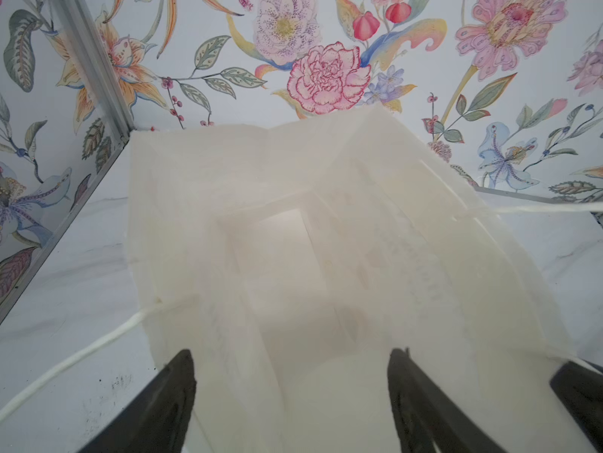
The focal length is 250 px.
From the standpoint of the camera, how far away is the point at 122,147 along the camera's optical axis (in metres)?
0.581

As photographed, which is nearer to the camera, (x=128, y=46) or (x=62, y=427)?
(x=62, y=427)

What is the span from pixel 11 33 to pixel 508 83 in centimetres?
82.4

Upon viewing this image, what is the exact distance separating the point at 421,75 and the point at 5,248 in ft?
2.495

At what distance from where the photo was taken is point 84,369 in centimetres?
31.6

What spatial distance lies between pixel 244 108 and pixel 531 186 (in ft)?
2.473

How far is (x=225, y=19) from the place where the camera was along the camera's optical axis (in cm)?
42.7

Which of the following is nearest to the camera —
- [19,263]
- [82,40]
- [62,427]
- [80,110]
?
[62,427]

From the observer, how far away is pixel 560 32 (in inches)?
16.97

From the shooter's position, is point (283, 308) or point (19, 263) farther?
point (19, 263)

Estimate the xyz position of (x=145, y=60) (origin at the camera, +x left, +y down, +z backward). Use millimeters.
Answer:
(307, -303, -479)

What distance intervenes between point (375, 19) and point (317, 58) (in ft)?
0.360

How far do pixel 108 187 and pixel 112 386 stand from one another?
325mm

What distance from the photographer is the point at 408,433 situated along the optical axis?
85 mm

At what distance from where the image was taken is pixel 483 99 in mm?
522

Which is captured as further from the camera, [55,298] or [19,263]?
[19,263]

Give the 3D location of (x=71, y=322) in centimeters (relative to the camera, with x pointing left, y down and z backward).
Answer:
(31.8, 12.3, -34.1)

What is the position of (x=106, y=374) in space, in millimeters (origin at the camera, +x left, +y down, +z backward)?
(249, 175, -317)

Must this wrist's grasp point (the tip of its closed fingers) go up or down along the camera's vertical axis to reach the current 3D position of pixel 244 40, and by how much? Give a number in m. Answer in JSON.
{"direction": "up", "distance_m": 0.365}

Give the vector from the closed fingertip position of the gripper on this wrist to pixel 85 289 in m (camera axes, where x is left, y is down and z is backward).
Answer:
(0.316, 0.038, -0.270)

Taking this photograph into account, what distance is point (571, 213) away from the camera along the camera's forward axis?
2.096 ft

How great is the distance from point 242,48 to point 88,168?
39.0 cm

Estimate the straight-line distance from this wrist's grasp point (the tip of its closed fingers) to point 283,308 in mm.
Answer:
282

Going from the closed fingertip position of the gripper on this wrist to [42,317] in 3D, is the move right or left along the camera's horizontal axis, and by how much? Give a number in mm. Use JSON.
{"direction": "left", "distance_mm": 353}

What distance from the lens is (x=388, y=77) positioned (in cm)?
49.5

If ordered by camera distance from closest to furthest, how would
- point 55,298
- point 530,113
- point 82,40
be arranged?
point 55,298
point 82,40
point 530,113

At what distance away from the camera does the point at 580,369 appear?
4.70 inches
